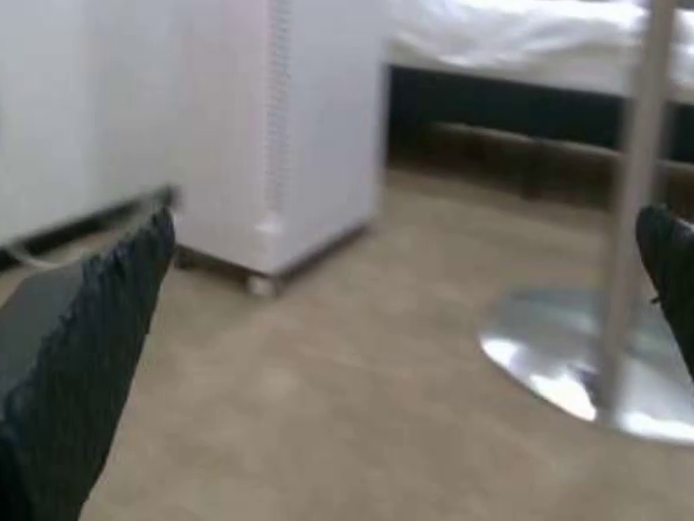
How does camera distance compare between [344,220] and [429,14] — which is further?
[429,14]

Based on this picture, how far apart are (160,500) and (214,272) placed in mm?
699

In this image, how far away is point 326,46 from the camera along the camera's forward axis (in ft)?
4.249

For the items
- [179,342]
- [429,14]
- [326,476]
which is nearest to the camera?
[326,476]

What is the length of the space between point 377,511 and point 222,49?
0.790m

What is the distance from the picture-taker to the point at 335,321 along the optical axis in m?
1.245

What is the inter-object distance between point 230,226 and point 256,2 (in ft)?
1.214

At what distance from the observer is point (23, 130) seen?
133.2cm

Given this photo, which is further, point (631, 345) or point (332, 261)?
point (332, 261)

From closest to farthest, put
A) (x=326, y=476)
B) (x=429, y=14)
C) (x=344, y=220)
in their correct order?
1. (x=326, y=476)
2. (x=344, y=220)
3. (x=429, y=14)

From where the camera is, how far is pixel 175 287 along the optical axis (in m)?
1.354

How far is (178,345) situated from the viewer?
1.124 metres

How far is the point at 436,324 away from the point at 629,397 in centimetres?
40.4

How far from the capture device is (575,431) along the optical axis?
0.937m

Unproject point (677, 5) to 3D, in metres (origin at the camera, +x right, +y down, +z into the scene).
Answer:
(0.563, -0.327, 0.934)

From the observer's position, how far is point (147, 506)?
0.764 metres

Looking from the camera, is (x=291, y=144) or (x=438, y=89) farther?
(x=438, y=89)

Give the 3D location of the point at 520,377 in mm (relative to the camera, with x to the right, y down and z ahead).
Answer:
(321, 162, 1048)

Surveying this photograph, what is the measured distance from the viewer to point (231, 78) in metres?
1.204

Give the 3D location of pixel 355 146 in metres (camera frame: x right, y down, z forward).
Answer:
(0.024, -0.226, 1.494)

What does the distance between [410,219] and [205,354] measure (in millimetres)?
970

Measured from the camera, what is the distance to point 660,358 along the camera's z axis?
1116 millimetres

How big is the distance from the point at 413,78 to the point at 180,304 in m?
1.382
